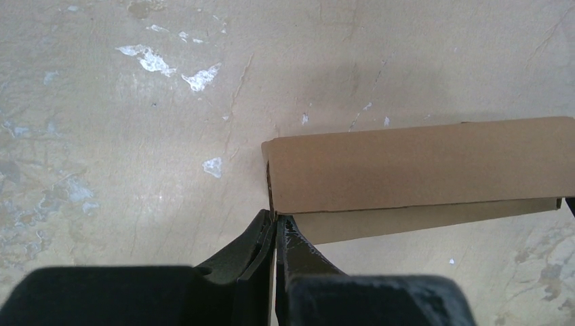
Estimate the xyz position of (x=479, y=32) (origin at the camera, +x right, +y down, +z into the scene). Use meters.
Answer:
(0.156, -0.111, 0.241)

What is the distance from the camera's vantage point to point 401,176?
0.162m

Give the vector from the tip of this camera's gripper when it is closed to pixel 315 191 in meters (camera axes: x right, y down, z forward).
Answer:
(0.020, -0.012, 0.007)

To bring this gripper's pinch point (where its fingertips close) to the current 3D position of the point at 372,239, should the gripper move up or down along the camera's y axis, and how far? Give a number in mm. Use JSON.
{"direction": "down", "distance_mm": 45}

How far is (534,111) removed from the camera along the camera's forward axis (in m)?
0.265

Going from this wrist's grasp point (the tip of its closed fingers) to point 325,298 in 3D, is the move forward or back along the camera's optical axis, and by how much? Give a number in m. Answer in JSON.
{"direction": "back", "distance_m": 0.117}

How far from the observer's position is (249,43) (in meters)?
0.221

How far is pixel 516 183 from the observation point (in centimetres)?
15.5

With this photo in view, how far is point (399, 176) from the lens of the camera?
0.161 metres

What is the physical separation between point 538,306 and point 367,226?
28.9cm

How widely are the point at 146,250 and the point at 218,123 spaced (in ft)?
0.421

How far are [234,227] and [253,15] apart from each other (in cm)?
17.3

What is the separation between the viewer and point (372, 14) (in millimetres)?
227

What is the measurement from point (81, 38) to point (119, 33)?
0.026m

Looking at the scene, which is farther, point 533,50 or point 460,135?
point 533,50

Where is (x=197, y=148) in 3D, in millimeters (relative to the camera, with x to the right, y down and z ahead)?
(-76, -14, 236)

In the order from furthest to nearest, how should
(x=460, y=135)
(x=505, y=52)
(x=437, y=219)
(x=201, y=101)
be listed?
(x=505, y=52)
(x=201, y=101)
(x=437, y=219)
(x=460, y=135)

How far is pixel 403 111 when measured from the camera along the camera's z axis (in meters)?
0.249

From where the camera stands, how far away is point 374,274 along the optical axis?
28.8 centimetres

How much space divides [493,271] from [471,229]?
61 mm

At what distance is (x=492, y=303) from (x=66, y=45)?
0.462 meters

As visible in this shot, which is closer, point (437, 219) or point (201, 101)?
point (437, 219)

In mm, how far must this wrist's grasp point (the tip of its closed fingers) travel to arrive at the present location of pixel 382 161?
69

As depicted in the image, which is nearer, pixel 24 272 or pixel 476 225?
pixel 24 272

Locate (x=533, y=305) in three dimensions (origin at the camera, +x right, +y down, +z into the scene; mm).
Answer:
(271, 156, 323)

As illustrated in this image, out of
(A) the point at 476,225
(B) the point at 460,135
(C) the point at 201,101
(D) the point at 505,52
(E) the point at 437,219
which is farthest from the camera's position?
(A) the point at 476,225

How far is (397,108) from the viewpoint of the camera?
248 mm
